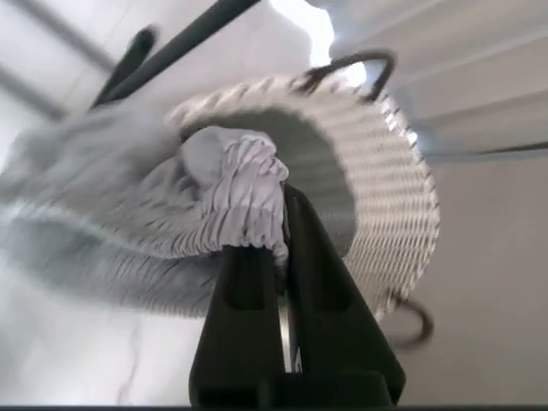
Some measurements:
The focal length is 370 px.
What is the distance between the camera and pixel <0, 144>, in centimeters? 58.5 centimeters
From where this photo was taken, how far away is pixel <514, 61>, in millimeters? 984 millimeters
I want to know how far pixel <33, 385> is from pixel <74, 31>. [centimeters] 65.0 centimeters
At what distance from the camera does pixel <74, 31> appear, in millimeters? 668 millimeters
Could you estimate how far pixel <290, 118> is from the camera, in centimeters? 63.3 centimeters
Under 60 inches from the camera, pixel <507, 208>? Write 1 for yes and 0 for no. 1
